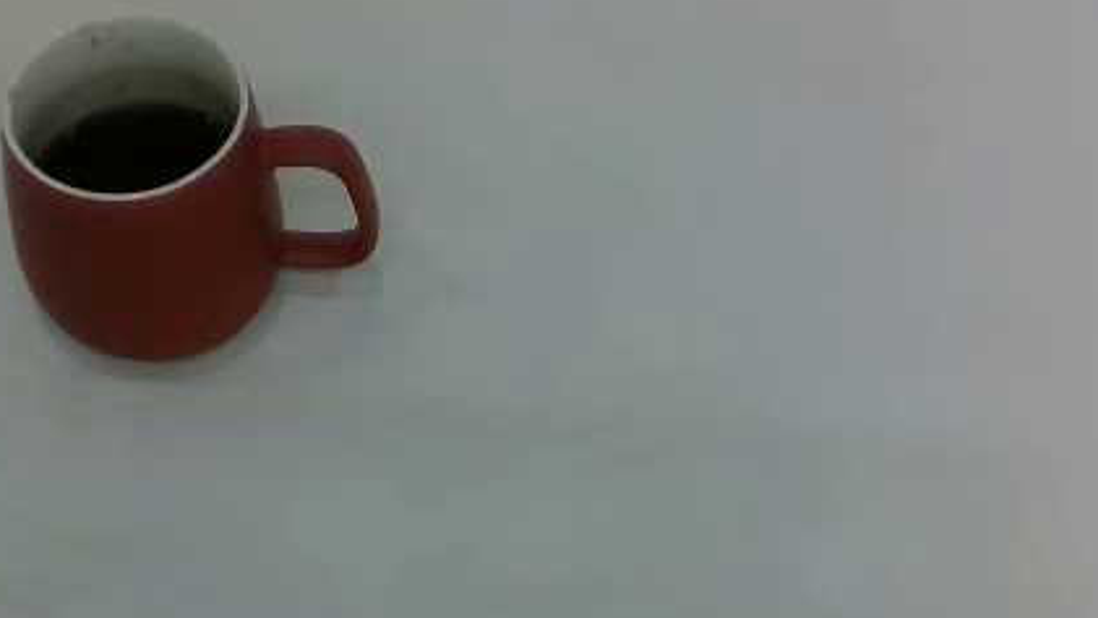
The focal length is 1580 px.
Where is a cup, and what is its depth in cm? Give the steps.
Pixel: (149, 262)
Edges: (81, 27), (252, 320)
Apparent size = √((252 - 81)² + (320 - 27)²) = 339 px
Physical size ≈ 11.4 cm
Depth = focal length · physical size / apparent size = 1580 · 11.4 / 339 = 53.1 cm
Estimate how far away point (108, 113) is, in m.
0.556
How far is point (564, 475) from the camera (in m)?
0.552
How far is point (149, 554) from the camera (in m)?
0.537
